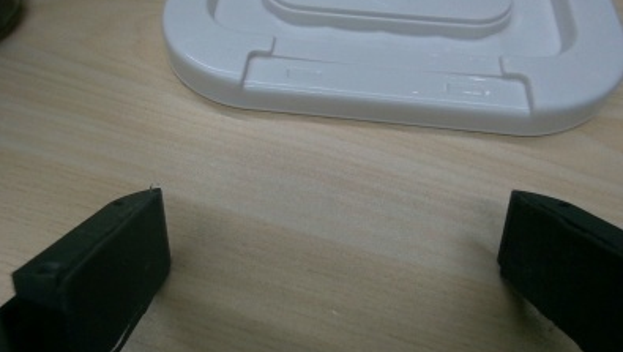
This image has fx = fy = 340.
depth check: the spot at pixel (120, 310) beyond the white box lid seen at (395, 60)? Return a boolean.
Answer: False
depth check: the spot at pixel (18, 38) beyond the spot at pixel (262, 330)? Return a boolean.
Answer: True
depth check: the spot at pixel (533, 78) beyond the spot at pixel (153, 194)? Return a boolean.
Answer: True
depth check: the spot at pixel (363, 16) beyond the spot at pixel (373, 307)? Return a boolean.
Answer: True
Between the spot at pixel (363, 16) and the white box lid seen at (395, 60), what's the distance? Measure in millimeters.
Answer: Roughly 22 millimeters.
